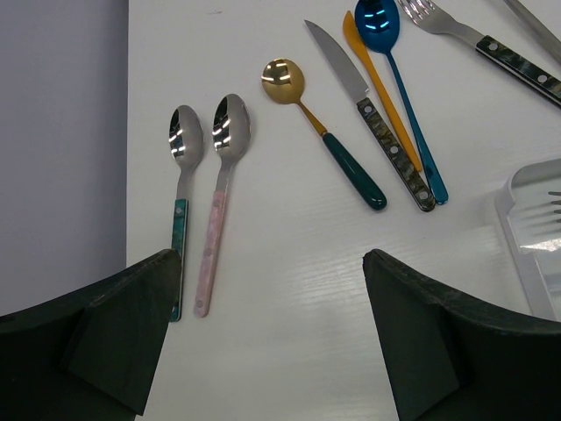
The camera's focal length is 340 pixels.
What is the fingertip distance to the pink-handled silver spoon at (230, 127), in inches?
From the end effector fingertips to the pink-handled silver spoon at (230, 127) it is 8.1 inches.
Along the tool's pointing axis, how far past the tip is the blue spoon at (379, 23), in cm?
The gripper's remaining advance to be level with the blue spoon at (379, 23) is 25.1 centimeters.
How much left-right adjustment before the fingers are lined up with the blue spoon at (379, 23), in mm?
To be in line with the blue spoon at (379, 23), the fingertips should slide 95 millimeters to the right.
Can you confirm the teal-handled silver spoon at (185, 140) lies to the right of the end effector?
no
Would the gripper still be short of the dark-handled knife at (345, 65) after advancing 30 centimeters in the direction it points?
no
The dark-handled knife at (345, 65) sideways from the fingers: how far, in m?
In the left-right direction, the dark-handled knife at (345, 65) is displaced from the claw by 0.067 meters to the right.
